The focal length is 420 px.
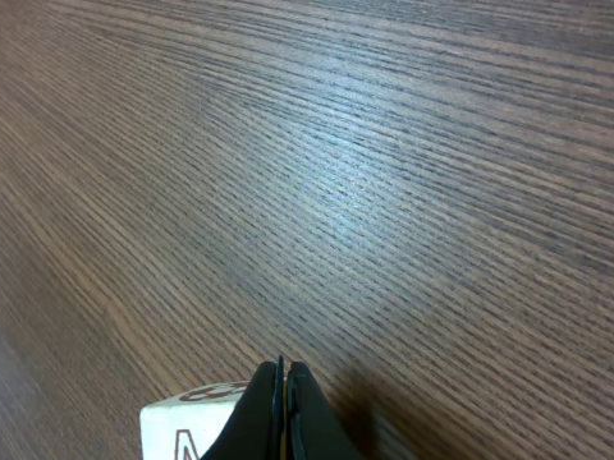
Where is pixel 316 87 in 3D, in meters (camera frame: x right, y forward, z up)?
(0.003, 0.124, 0.043)

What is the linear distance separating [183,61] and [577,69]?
123 millimetres

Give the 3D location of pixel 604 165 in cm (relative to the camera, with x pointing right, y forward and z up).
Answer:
(6.3, 9.1, 1.4)

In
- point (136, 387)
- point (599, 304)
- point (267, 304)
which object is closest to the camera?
point (599, 304)

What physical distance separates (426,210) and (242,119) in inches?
2.64

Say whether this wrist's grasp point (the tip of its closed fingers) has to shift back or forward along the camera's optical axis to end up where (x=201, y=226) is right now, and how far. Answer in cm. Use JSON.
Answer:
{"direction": "forward", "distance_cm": 4.4}

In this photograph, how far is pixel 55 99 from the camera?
18.7 centimetres

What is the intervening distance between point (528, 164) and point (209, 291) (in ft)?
0.318

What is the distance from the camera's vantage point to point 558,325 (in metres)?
0.091

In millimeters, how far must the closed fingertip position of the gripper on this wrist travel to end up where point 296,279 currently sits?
33

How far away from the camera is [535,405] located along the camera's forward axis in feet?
0.299

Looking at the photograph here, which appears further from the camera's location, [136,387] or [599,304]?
[136,387]

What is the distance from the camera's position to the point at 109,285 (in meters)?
0.156

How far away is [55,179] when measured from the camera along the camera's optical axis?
0.180 meters

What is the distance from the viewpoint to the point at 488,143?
10.1 centimetres

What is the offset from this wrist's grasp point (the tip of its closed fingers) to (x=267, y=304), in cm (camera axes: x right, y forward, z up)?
(-0.6, 2.9, 1.2)

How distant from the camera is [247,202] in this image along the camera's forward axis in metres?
0.131

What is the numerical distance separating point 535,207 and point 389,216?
0.033 m

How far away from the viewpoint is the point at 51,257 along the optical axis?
0.574 feet

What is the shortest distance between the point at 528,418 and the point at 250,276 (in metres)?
0.079

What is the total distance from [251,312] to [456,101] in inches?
3.20

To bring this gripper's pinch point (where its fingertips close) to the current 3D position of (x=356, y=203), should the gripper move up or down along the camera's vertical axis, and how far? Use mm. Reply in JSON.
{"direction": "up", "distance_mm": 42}

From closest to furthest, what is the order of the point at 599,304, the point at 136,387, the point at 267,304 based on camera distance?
1. the point at 599,304
2. the point at 267,304
3. the point at 136,387

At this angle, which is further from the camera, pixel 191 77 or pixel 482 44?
pixel 191 77

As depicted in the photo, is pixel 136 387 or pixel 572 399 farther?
pixel 136 387

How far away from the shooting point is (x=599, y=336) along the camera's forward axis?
88 mm

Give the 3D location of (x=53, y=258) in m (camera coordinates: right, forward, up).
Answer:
(-0.111, 0.174, -0.013)
